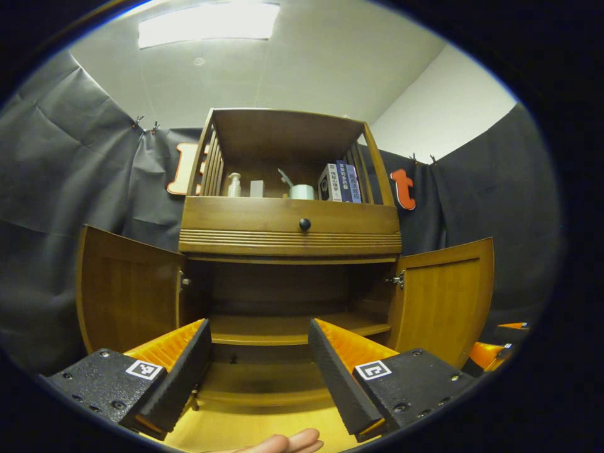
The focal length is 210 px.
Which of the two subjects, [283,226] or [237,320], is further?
[237,320]

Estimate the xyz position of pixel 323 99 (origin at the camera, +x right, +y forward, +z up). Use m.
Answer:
(0.276, 1.523, 1.333)

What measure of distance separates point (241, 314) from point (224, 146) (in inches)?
28.73

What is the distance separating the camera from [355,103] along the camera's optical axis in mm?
1607

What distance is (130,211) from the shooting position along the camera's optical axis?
60.3cm

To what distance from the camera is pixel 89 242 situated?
0.116 meters

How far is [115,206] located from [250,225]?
1.961 feet

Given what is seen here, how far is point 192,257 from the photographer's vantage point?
36.8cm

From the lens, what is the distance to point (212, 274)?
2.122 feet

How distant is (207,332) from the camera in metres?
0.121

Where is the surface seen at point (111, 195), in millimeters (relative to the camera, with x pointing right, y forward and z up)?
(-697, 487, 138)

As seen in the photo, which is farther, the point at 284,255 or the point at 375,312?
the point at 375,312

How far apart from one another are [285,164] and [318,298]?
0.648m

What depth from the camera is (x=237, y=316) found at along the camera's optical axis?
1.973ft

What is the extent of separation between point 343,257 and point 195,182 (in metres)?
0.409

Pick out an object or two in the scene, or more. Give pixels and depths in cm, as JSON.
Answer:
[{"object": "inner shelf", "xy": [293, 328], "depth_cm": 50.6}, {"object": "wooden shoe cabinet", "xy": [290, 233], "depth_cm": 40.9}, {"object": "tape roll", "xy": [302, 191], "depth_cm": 60.8}, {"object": "pump bottle", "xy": [234, 185], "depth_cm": 64.8}]

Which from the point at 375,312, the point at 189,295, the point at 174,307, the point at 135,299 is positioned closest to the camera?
the point at 135,299

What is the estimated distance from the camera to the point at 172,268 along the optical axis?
0.317 metres
